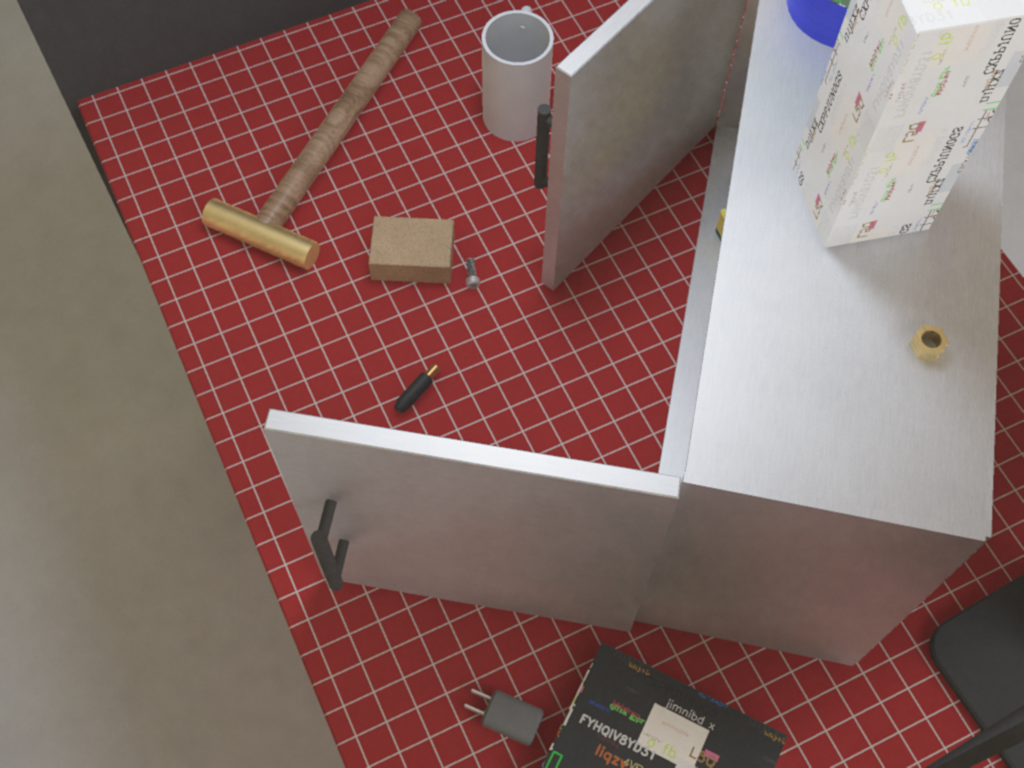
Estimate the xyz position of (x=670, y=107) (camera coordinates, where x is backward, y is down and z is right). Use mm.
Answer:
(-1072, -242, 139)

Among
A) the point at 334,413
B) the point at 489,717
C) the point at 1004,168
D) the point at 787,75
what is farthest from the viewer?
the point at 1004,168

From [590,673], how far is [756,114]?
437mm

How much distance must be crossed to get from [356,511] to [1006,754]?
531 mm

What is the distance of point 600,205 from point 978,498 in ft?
1.538

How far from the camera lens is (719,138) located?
3.938 ft

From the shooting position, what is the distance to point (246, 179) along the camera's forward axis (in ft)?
3.867

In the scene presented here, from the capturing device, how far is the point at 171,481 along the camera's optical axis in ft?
6.036

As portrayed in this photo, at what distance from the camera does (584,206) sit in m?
1.052

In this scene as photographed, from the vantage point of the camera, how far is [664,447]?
1.050 m

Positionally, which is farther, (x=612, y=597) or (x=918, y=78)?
(x=612, y=597)

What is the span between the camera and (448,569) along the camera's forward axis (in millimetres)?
919

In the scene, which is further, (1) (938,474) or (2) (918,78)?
(1) (938,474)

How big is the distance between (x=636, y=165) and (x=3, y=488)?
47.04 inches

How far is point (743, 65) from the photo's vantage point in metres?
1.127

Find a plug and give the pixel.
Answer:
(416, 389)

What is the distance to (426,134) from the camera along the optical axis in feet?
3.957

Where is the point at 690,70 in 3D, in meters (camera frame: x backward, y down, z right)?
(-1.055, -0.270, 0.154)
